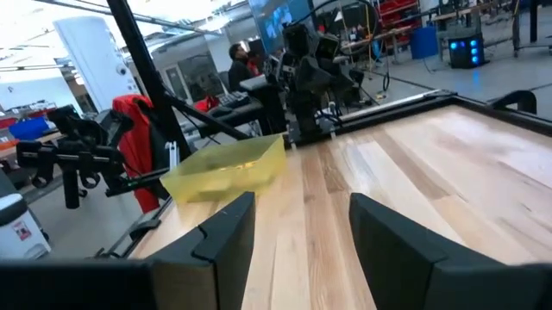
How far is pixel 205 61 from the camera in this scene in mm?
5055

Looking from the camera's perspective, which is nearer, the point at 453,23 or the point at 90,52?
the point at 90,52

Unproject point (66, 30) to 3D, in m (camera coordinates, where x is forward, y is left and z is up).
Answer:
(3.661, 2.758, 1.656)

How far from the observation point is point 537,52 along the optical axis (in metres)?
3.90

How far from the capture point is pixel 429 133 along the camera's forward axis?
592mm

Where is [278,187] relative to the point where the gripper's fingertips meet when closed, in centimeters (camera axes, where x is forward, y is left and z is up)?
(45.9, 0.6, -4.5)

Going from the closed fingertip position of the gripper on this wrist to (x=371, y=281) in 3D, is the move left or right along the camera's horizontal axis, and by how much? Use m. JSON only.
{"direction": "right", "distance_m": 0.019}

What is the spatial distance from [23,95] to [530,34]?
7.80 metres

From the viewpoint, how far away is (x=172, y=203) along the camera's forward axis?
0.65 metres

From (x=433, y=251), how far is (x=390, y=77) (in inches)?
219.63

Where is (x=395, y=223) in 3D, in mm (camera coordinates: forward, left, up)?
(77, -33, -19)

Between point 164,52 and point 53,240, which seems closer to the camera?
point 53,240

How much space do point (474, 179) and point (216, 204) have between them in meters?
0.45

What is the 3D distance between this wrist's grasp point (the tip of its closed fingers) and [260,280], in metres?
0.27

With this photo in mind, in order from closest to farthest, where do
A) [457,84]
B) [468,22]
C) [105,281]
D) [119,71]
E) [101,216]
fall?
[105,281] → [101,216] → [457,84] → [119,71] → [468,22]

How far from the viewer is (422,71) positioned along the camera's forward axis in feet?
16.16

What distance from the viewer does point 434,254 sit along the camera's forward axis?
0.06 m

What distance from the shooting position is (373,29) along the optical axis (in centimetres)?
527.8

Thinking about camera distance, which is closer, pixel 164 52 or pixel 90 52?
pixel 90 52

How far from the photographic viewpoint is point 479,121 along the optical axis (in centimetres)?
56.4

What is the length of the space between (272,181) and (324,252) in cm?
26.4

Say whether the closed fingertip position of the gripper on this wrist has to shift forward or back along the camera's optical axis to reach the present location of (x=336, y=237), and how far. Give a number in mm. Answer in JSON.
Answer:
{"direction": "forward", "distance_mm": 266}

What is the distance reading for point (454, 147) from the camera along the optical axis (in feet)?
1.64

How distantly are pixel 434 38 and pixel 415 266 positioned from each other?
6.47 meters

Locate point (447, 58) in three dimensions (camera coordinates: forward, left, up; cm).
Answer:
(510.1, -314.2, 179.8)

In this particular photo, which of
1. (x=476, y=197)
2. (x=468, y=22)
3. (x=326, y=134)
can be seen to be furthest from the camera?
(x=468, y=22)

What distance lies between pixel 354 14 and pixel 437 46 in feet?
5.64
